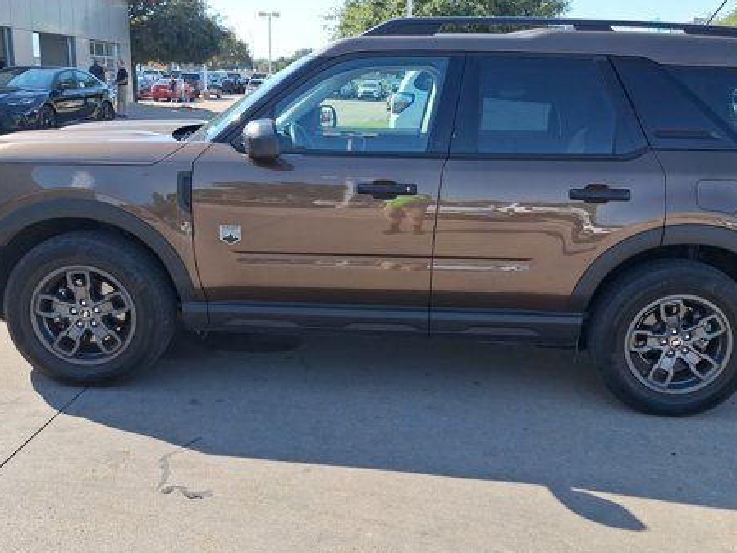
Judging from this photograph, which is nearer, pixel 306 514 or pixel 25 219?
pixel 306 514

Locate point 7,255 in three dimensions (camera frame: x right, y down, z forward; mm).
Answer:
(-1945, -116, 4185)

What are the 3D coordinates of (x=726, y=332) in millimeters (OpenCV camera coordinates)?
(1856, 289, 3946)

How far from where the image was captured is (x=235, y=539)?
2.93 meters

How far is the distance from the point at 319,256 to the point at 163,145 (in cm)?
103

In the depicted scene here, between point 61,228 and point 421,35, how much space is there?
221 centimetres

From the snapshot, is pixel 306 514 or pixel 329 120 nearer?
pixel 306 514

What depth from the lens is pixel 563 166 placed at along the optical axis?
12.5 feet

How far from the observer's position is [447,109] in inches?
155

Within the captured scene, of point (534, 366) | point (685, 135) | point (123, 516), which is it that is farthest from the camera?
point (534, 366)

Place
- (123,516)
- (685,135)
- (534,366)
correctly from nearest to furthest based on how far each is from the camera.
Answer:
(123,516) → (685,135) → (534,366)

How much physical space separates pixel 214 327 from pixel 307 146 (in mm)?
1090

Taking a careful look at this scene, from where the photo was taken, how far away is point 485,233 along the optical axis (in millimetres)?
3844

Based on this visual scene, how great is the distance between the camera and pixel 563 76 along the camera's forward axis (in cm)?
391

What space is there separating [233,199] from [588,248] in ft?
5.94

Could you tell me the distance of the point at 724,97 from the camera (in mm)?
3865

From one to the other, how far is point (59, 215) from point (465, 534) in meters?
2.59

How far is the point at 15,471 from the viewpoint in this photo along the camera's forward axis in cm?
336

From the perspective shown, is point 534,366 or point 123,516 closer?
point 123,516

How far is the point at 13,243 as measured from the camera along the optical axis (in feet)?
13.7

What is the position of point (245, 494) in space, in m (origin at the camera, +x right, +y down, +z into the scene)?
(-0.51, 0.91, 3.23)

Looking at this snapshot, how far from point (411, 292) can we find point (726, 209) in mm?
1627

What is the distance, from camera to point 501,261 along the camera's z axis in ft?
12.7
